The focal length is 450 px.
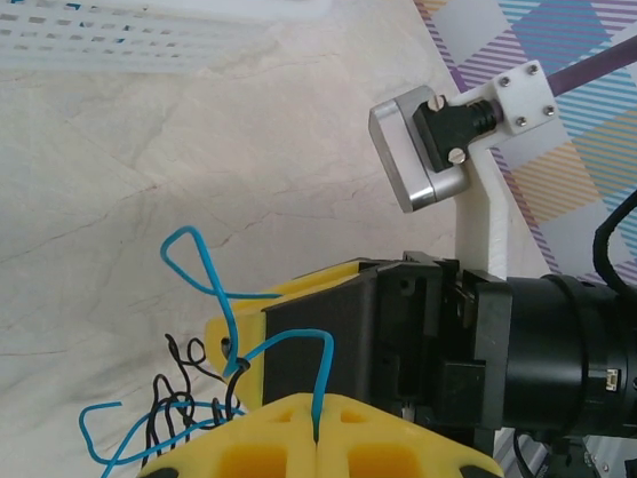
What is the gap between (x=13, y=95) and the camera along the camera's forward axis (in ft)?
0.77

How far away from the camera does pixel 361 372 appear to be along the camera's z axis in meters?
0.14

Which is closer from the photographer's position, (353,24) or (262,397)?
(262,397)

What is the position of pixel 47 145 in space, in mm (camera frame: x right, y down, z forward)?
(-144, -49, 236)

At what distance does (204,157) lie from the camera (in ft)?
0.98

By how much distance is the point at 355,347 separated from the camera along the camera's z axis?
13.8cm

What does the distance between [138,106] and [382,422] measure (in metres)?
0.27

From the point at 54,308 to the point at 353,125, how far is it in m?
0.30

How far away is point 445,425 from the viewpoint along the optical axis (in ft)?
0.42

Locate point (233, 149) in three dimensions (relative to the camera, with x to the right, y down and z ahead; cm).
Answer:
(-6.0, -6.3, 31.8)

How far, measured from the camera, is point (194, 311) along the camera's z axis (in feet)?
0.83

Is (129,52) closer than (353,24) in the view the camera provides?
Yes

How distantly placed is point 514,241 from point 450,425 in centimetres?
46.6

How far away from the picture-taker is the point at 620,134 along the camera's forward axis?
56.0 centimetres

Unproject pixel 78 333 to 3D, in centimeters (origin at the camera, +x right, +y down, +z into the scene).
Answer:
(-11.5, 4.5, 21.2)

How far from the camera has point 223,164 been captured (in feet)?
1.01

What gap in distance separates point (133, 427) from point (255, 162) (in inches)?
7.49

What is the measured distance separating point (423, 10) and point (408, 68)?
216mm

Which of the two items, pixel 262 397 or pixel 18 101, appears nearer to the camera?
pixel 262 397

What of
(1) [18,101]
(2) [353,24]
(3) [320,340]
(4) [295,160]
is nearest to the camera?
(3) [320,340]

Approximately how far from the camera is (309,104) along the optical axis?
392mm

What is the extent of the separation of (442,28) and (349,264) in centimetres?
60.9

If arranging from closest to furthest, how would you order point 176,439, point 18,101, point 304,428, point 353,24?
point 304,428, point 176,439, point 18,101, point 353,24
